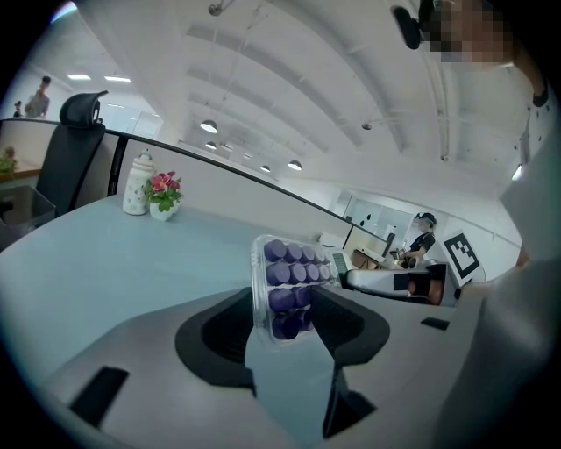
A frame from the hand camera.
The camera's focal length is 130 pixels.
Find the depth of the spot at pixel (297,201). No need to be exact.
~0.85 meters.
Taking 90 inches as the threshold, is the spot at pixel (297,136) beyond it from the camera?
Yes.
